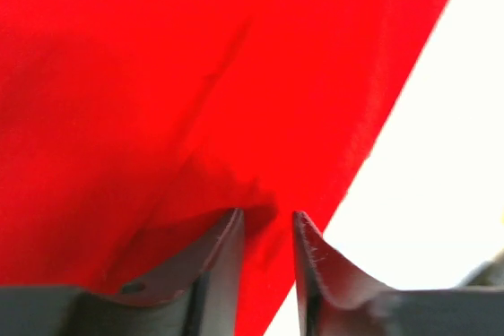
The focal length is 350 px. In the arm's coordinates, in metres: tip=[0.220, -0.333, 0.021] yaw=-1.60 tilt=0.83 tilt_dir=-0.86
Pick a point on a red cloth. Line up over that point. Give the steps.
Red cloth: pixel (178, 82)
Spot straight below the gripper: (260, 213)
Error right in the image ≈ -0.031 m
Error up in the image ≈ 0.057 m
Image right, in the arm's axes = (cos(yaw), sin(yaw)) = (cos(-1.60), sin(-1.60)) = (-0.029, -1.000)
Image up, in the arm's axes = (-sin(yaw), cos(yaw)) = (1.000, -0.029)
Move = error right × image right + error up × image up = -0.031 × (-0.029, -1.000) + 0.057 × (1.000, -0.029) = (0.058, 0.029) m
New position = tip + move = (0.220, -0.333) + (0.058, 0.029) = (0.278, -0.304) m
Distance to move = √(0.058² + 0.029²) = 0.065 m
Lined up before the move (within 0.02 m)? 0.065 ≥ 0.02, so no
